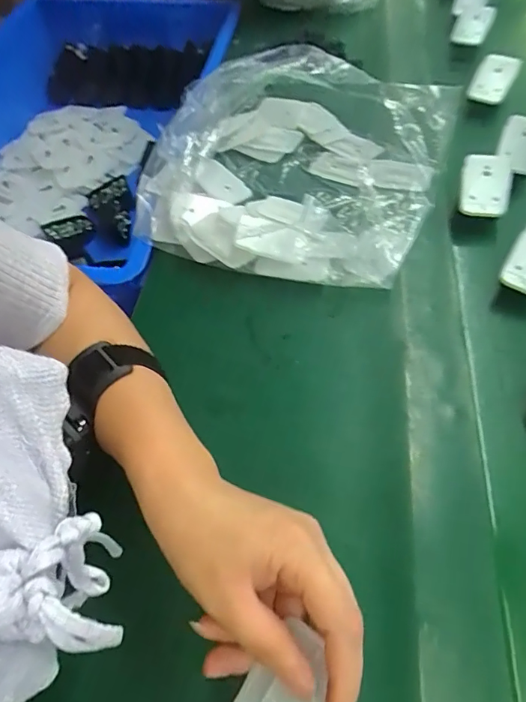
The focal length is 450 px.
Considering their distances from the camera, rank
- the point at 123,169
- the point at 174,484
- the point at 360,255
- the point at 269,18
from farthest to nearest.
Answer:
the point at 123,169, the point at 269,18, the point at 360,255, the point at 174,484

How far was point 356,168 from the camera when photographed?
1.568ft

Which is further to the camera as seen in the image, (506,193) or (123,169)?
(123,169)

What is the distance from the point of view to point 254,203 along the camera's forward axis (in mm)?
454

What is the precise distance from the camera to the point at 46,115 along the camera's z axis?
0.742m

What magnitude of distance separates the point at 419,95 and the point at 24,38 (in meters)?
0.734

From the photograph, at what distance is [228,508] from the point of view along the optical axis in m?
0.218

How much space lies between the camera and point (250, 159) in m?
0.509

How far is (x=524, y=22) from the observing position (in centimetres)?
65.9

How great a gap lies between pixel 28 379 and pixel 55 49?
795 mm

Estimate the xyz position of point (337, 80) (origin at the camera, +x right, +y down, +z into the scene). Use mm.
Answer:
(75, -273, 452)

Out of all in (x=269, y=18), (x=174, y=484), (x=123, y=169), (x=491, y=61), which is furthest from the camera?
(x=123, y=169)

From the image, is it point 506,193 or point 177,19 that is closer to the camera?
point 506,193

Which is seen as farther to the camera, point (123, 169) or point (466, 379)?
point (123, 169)

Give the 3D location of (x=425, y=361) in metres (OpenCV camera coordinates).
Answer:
(0.131, 0.008, 0.361)

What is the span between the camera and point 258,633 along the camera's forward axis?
20.1 cm

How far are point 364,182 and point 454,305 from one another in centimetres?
17.2

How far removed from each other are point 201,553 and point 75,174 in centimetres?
65.8

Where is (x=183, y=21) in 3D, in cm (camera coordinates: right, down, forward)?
(-12.0, -50.1, 68.2)

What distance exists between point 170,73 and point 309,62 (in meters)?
0.406

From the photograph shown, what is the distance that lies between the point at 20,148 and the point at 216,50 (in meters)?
0.328

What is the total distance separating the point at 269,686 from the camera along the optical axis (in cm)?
21.5

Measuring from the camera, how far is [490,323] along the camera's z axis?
0.389 metres
